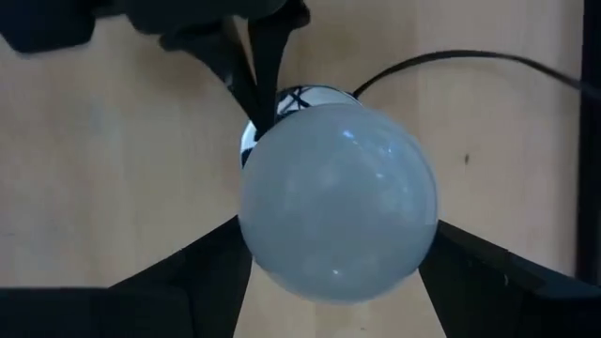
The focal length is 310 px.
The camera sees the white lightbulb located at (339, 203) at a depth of 0.079 m.
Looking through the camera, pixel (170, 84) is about 0.214 m away.
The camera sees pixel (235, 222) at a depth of 0.094 m.
